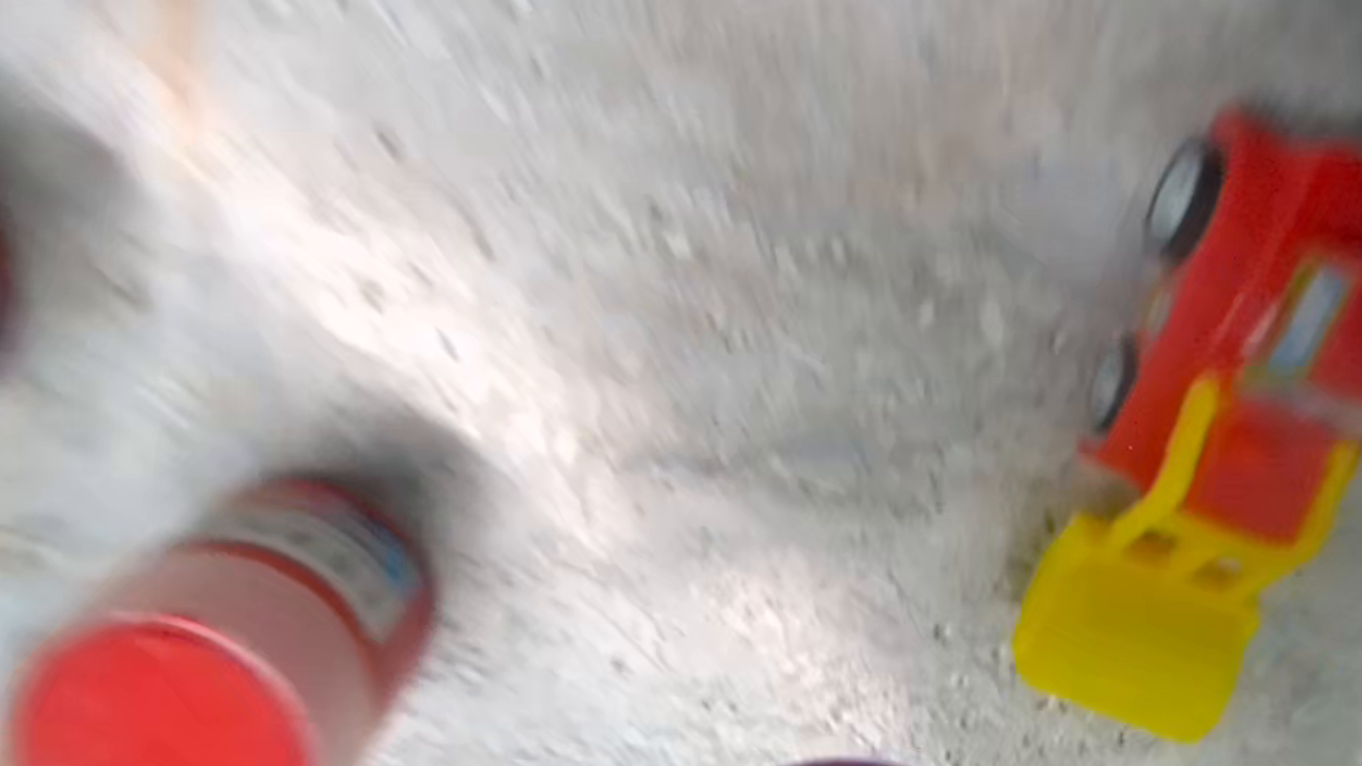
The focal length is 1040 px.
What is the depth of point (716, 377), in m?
0.133
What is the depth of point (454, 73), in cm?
12.3
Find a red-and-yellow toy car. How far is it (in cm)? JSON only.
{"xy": [1287, 349], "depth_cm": 10.6}
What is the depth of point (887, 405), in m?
0.135
